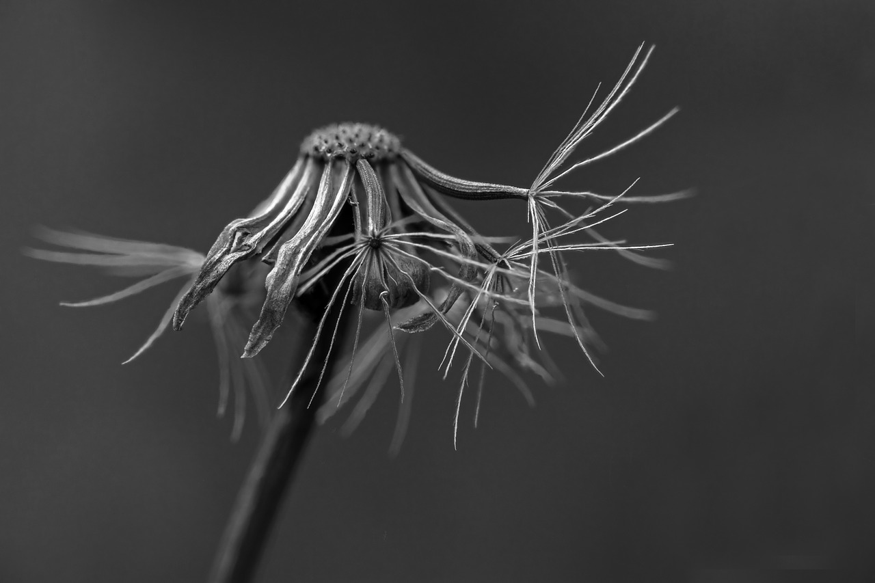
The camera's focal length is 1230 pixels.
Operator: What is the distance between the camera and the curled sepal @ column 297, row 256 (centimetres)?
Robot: 7.7 centimeters from the camera.
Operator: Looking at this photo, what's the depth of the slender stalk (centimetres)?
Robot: Around 8.6 centimeters.
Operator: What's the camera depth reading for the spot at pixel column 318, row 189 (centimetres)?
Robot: Maybe 8.1 centimeters.
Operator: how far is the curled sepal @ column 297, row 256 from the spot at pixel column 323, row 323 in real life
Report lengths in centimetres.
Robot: roughly 0.6 centimeters
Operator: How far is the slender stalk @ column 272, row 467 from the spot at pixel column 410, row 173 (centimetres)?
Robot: Around 2.3 centimeters, point to point.
